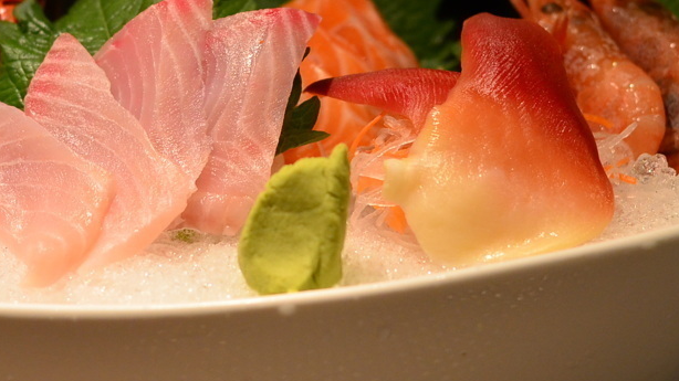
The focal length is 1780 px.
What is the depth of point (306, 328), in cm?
39.2
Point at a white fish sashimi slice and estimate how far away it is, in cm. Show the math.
Pixel: (106, 149)
Edge pixels: (51, 48), (157, 236)
Span in the image = √((157 - 51)² + (236 - 48)²) = 216 px
Physical span ≈ 5.4 cm
Depth = focal length · physical span / span in the image = 1780 · 5.4 / 216 = 44.5 cm
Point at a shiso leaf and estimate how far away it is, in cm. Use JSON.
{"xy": [94, 20], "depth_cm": 51.9}
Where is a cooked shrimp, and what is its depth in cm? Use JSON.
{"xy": [658, 59], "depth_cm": 51.9}
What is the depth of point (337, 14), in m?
0.56
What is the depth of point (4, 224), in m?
0.43
